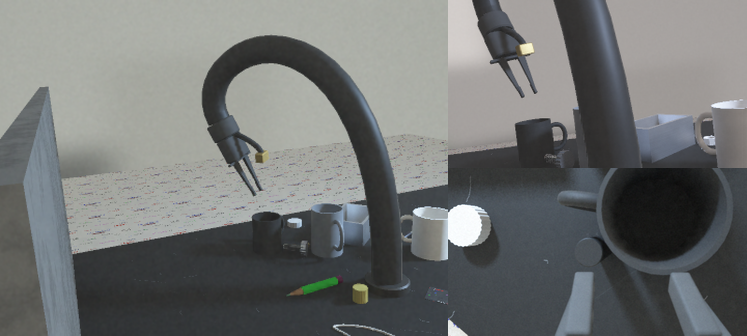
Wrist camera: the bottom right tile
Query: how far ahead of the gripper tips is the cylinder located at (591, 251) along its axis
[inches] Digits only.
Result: 3.0
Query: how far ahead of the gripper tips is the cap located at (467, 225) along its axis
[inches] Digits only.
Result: 5.9
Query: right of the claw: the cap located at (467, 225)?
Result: No
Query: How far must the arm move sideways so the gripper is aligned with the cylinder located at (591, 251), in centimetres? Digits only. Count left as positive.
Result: 1.7
